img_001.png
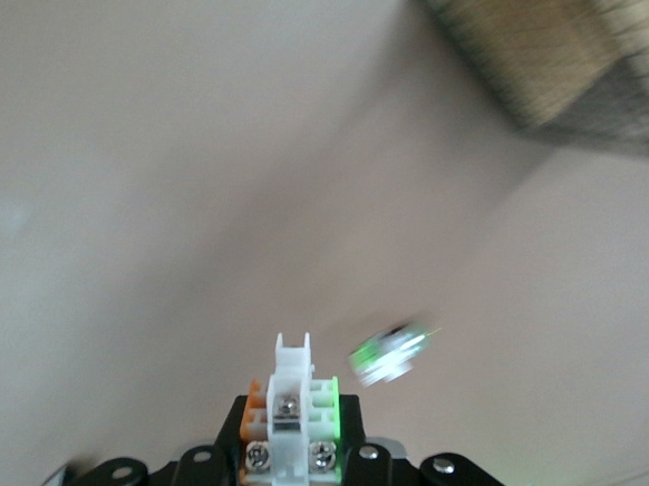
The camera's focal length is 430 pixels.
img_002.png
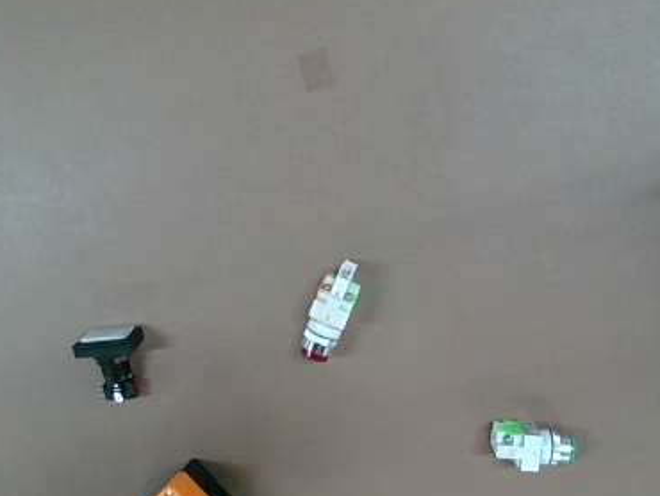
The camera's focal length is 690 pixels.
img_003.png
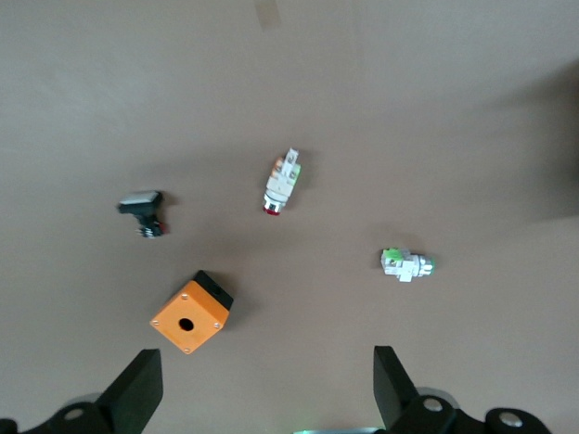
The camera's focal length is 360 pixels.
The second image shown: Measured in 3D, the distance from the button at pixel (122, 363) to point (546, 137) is fifteen inches.
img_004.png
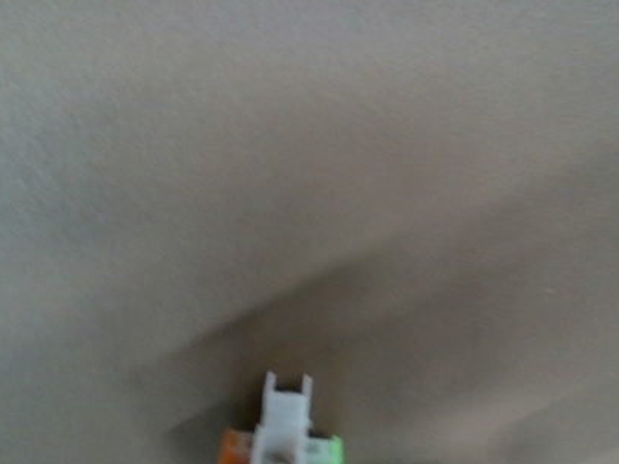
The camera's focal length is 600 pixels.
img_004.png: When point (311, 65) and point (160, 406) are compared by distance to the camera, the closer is point (311, 65).
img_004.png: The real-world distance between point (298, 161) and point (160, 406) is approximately three inches.
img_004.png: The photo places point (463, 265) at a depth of five inches.
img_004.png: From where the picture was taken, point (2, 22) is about five inches away.
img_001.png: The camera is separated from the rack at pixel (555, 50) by twelve inches.
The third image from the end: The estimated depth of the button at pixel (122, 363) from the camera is twenty-three inches.
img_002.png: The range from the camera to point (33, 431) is twenty-four inches.
